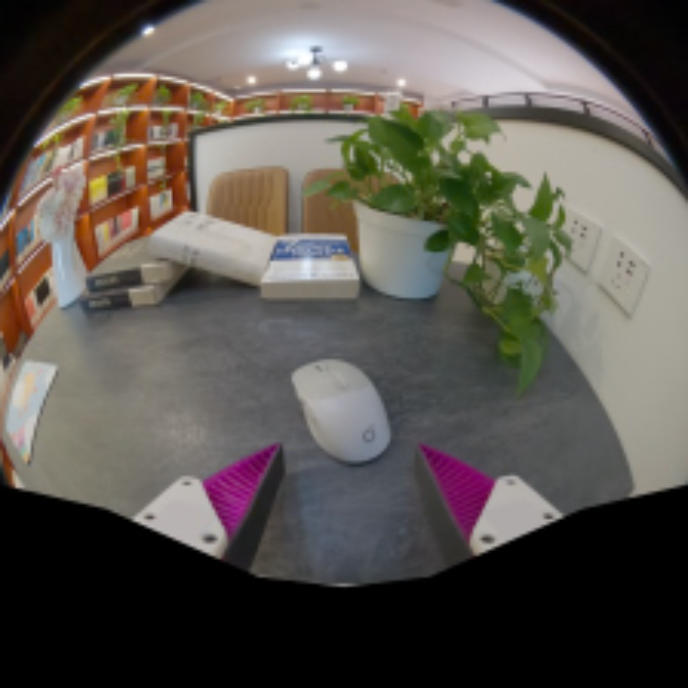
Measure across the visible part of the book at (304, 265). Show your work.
Physical span ≈ 13.4 cm
Edges: (267, 267), (353, 264)
Span in the image = sqrt((353 - 267)^2 + (267 - 264)^2) = 86 px
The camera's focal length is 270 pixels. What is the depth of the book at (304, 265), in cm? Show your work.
Depth = focal length * physical span / span in the image = 270 * 13.4 / 86 = 42.1 cm
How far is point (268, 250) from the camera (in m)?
0.429
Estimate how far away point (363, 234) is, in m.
0.368
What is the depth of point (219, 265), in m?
0.366
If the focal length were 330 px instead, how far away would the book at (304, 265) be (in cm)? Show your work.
Depth = focal length * physical span / span in the image = 330 * 13.4 / 86 = 51.4 cm
